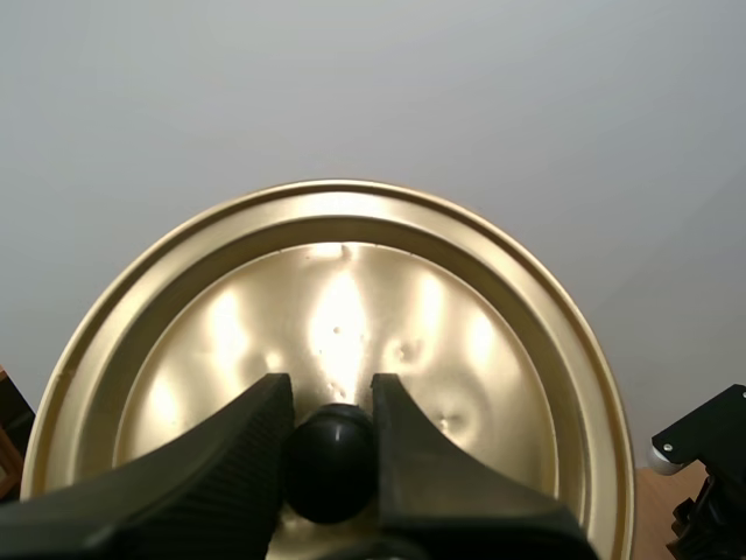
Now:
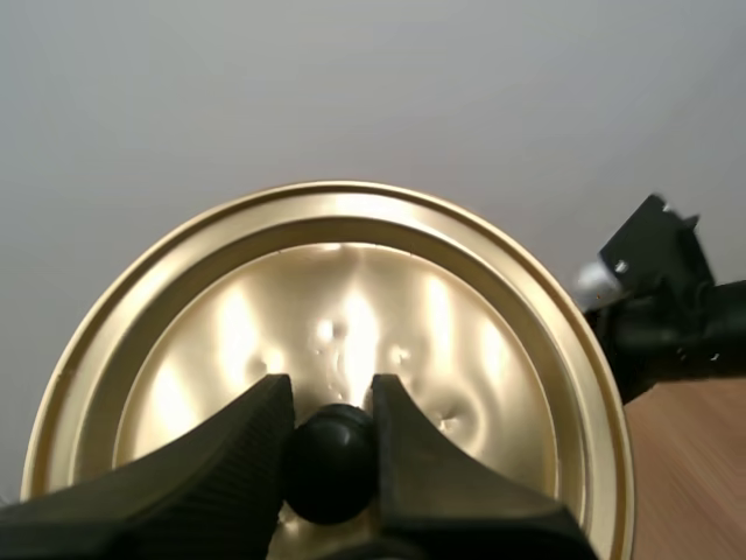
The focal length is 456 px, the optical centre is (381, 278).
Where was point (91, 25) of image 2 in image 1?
[229, 145]
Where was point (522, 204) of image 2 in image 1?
[587, 275]
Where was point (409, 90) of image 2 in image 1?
[476, 179]
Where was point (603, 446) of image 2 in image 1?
moved
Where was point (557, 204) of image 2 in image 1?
[622, 274]
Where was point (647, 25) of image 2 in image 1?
[696, 112]
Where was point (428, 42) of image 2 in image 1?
[491, 140]
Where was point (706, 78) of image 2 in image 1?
out of view
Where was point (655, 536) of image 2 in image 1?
out of view
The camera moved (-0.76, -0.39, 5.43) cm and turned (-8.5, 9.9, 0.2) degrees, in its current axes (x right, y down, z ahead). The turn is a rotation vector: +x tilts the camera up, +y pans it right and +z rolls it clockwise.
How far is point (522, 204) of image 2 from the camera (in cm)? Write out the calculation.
Same point in image 1: (587, 275)
Lens distortion: small
With the camera's turn undone = (587, 275) rotated by (8.5, -9.9, -0.2) degrees = (500, 208)
Shift in x = 500 - 522 = -22 px
Pixels from centre = 500 - 381 = 119 px
Depth = (focal length · move right - pixels from centre · move ahead) / shift = (456 · (-0.76) - 119 · 5.43) / (-22) = (-346.56 - 646.17) / (-22) = -992.73 / (-22) = 45.1 cm
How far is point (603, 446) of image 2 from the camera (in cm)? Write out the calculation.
Same point in image 1: it moved, so can't triangulate
Depth by eye ≈ 12.9 cm
